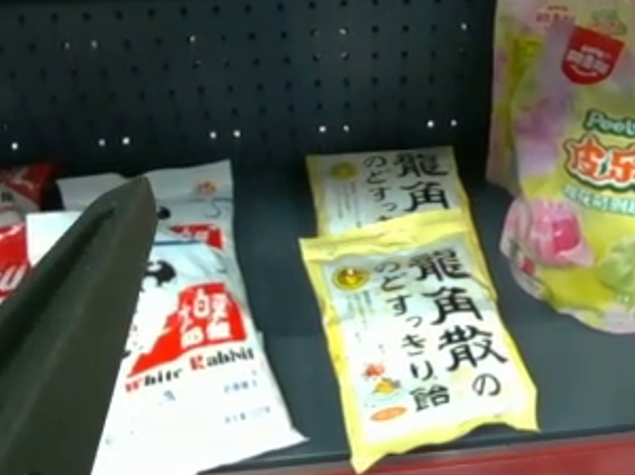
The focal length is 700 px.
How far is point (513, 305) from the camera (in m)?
0.52
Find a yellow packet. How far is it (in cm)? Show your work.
Location: (433, 376)
Opposite edges: (331, 355), (499, 315)
Apparent span = √((499 - 331)² + (355 - 315)²) = 173 px
True span ≈ 12.0 cm
Depth = focal length · true span / apparent span = 700 · 12.0 / 173 = 48.6 cm
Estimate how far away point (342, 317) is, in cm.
48.2
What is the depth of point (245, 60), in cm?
54.6
